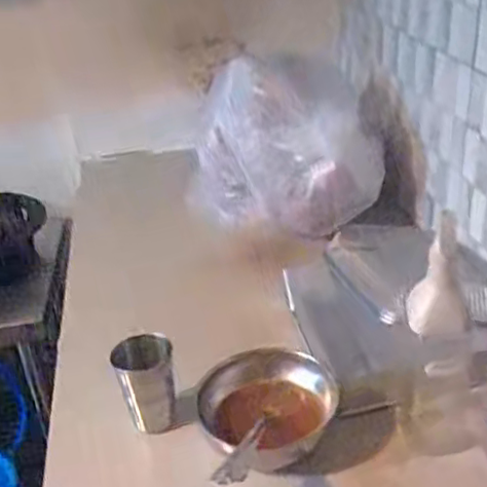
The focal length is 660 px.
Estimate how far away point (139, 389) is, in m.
0.701
